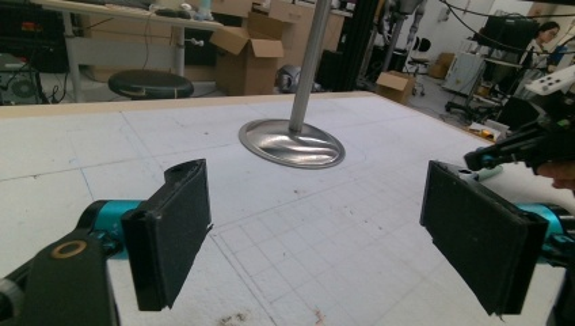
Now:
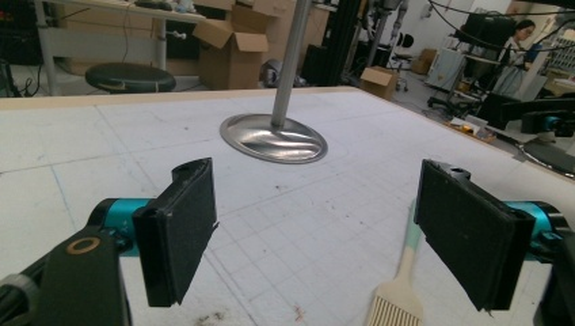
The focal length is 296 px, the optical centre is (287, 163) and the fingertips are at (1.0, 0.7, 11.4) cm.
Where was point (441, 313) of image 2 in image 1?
[462, 320]
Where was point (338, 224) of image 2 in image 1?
[357, 229]
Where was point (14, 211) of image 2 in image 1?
[48, 211]
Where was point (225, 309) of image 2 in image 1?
[247, 310]
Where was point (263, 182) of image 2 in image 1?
[282, 186]
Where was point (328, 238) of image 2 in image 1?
[347, 243]
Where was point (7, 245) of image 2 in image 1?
[43, 243]
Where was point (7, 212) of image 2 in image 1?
[42, 212]
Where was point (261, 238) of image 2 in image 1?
[280, 241]
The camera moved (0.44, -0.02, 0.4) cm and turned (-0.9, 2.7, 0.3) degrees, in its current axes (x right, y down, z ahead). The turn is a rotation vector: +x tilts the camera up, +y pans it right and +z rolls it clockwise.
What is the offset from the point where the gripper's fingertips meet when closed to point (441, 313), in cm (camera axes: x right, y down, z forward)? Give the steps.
In image 1: (462, 320)
Lens distortion: small
With the camera's turn undone = (462, 320) rotated by (0.9, -2.7, -0.3) degrees = (443, 309)
Shift in y = 309 - 313 = -4 px, too small to triangulate
Depth ≈ 20.9 cm
Right of the camera ≈ 11.0 cm
Down from the camera ≈ 10.7 cm
Offset = (right, down, depth) - fingertips = (11.0, 10.7, 20.9) - (1.0, 0.7, 11.4) = (10.0, 10.0, 9.5) cm
Would the fingertips close on that exact spot? no
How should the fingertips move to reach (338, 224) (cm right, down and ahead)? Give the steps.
In image 1: (357, 229)
Lens distortion: small
With the camera's turn undone = (357, 229) rotated by (0.9, -2.7, -0.3) degrees = (343, 223)
Shift in x = 343 - 338 = 5 px, too small to triangulate
Depth ≈ 27.2 cm
Right of the camera = (x - centre x) × depth / focal length = (338 - 287) × 27.2 / 296 = 4.7 cm
Down from the camera = (y - centre y) × depth / focal length = (224 - 163) × 27.2 / 296 = 5.6 cm
Offset = (right, down, depth) - fingertips = (4.7, 5.6, 27.2) - (1.0, 0.7, 11.4) = (3.7, 4.9, 15.8) cm
Would the fingertips close on that exact spot? no
